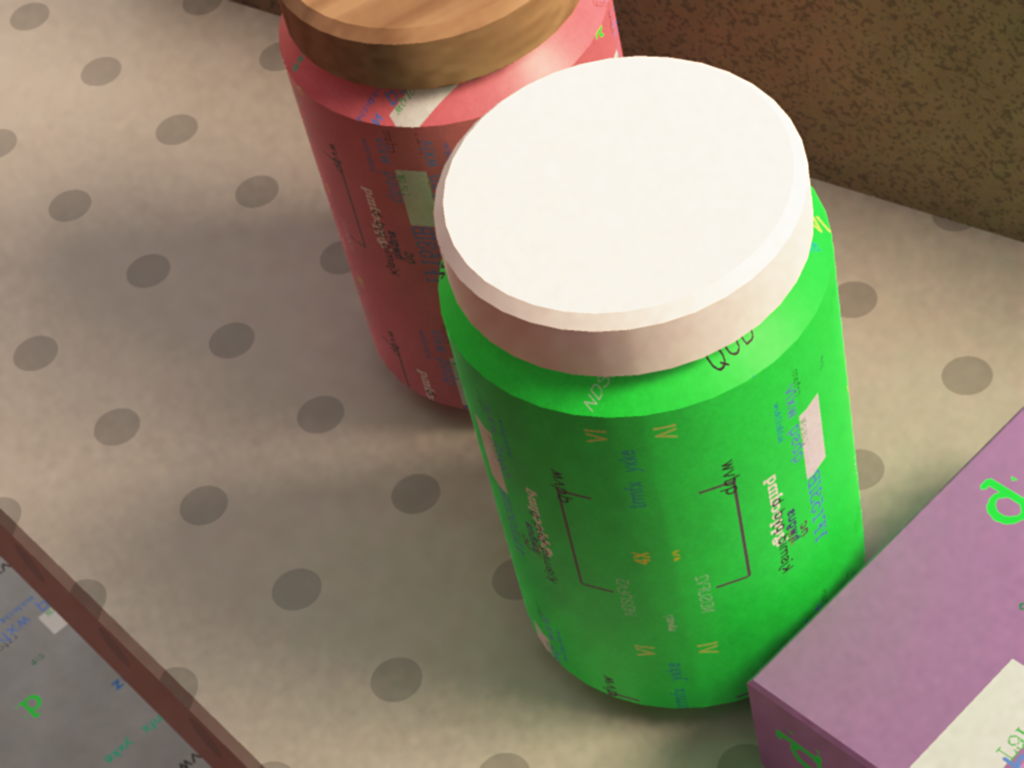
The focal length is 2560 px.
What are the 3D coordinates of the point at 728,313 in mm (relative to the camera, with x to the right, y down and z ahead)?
(34, -11, 399)

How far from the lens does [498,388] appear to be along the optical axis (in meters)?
0.42

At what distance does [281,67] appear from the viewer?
2.014 feet

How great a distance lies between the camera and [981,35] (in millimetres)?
500

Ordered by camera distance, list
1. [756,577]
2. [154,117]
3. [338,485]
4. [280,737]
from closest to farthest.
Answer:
[756,577]
[280,737]
[338,485]
[154,117]

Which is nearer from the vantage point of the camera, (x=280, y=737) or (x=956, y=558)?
(x=956, y=558)

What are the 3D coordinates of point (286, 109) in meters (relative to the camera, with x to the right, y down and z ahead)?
(-0.053, -0.065, 0.604)

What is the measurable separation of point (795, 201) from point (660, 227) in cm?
2.2

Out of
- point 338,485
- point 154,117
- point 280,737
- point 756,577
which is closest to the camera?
point 756,577

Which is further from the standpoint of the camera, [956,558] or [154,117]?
[154,117]

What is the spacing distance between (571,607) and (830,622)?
0.05 m

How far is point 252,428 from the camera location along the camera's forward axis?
21.35 inches

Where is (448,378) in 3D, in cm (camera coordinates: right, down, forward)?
(-1.3, -0.1, 52.1)

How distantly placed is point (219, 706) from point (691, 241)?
0.506 ft

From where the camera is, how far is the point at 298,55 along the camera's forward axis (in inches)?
18.79

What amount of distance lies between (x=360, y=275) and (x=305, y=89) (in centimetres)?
5.3

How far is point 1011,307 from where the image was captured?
0.53 metres

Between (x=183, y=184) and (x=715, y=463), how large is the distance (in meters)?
0.21

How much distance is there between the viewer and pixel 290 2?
1.517ft

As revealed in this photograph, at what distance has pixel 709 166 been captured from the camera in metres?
0.41

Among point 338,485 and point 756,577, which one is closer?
point 756,577

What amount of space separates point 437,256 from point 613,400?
93 mm

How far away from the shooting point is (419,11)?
45.3 cm
